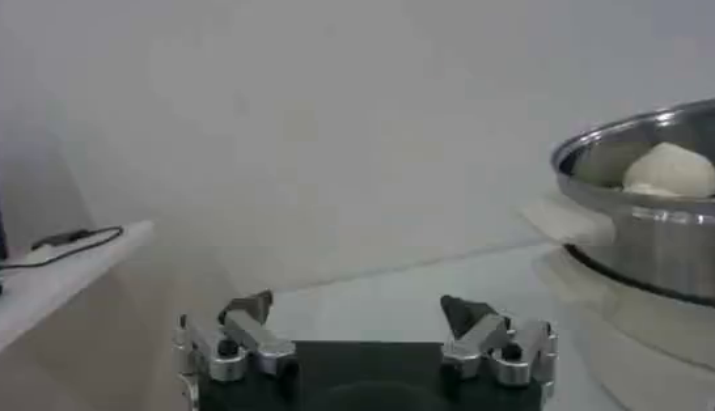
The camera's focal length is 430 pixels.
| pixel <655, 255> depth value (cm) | 30.3 |
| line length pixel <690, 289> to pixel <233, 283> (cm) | 69.5 |
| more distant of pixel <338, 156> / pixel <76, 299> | pixel <76, 299> |
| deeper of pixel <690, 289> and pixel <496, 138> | pixel <496, 138> |
